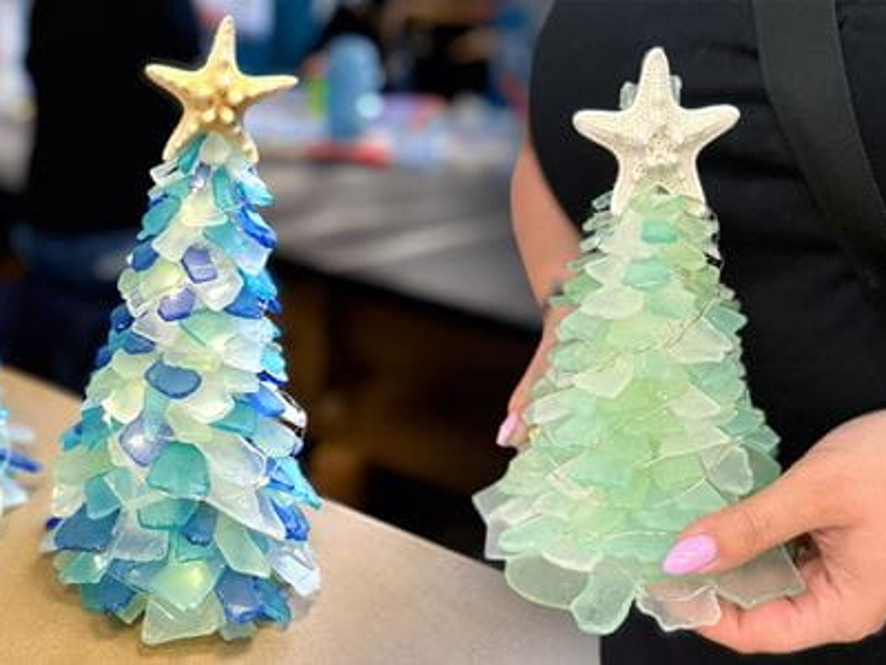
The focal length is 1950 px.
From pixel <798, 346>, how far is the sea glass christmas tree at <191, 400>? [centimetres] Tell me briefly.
Estimated: 24.0 centimeters.

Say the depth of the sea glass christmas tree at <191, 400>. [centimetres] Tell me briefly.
Its depth is about 71.1 centimeters.

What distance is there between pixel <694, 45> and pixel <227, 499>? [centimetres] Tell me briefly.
I'd say 25.5 centimeters.

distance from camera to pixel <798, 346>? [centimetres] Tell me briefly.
76.4 centimeters.

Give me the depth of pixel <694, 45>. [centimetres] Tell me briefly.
76.6 centimeters from the camera.

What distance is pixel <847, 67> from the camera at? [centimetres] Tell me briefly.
72.2 centimeters.

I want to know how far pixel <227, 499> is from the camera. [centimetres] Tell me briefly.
Close to 72.2 centimeters.

